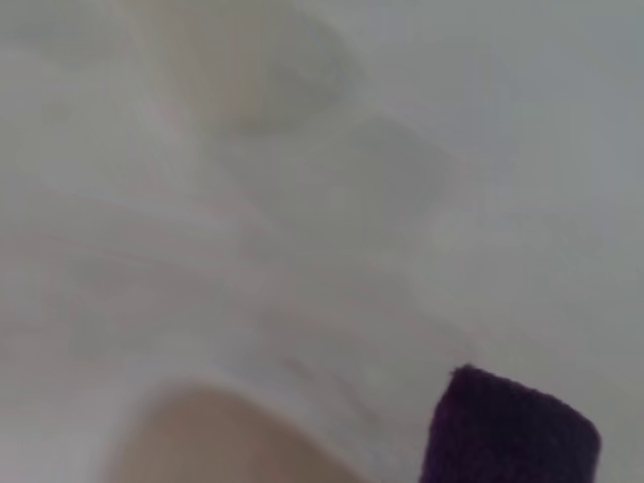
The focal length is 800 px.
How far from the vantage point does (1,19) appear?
0.389m

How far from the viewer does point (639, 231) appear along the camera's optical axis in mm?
369

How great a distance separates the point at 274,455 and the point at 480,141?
17.7 cm

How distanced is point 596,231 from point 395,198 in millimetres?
92

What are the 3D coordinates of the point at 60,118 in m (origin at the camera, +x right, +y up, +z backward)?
(-0.119, 0.056, -0.365)

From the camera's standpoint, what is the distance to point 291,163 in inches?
14.29

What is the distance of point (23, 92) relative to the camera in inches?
14.55

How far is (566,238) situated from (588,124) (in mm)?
70

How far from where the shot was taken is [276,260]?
0.338m

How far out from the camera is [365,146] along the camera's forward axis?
373 millimetres

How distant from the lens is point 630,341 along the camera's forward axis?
0.339 meters

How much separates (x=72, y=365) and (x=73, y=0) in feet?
0.623

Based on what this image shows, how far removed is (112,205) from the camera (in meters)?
0.346

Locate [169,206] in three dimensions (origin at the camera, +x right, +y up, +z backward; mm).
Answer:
(-66, 15, -347)

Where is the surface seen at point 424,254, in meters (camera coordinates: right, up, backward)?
(0.044, -0.005, -0.348)

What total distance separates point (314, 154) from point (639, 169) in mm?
156

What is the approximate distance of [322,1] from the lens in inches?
16.45

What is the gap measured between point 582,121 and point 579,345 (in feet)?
0.401
